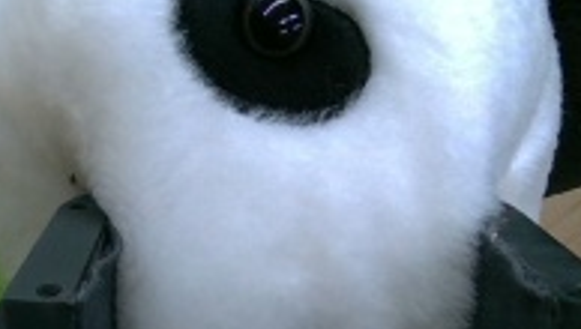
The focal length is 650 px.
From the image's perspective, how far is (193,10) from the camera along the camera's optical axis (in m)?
0.09

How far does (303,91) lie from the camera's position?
0.10 metres

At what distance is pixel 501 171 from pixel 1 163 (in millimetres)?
75

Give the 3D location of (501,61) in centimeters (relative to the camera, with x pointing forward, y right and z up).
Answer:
(9.9, 3.0, 1.4)

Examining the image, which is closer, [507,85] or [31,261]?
[31,261]

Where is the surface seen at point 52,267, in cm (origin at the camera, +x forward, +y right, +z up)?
(7.4, -2.8, -1.2)

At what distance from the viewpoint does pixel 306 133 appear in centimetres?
9.6

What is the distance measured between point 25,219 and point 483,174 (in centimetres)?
7.1

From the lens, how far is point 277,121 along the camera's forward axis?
0.312 feet

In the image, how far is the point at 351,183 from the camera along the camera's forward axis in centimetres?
9.6

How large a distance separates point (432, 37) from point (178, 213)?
0.04m

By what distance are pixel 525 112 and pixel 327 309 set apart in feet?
0.13

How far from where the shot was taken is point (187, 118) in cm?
9.3

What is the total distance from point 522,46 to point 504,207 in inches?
0.99

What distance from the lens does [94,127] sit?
0.09 metres

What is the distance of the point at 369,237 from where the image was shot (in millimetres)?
85

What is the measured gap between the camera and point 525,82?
0.10 metres

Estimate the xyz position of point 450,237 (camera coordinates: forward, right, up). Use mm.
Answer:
(86, 20, -10)

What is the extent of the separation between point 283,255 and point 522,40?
0.05 m

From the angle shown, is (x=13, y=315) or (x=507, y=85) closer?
(x=13, y=315)
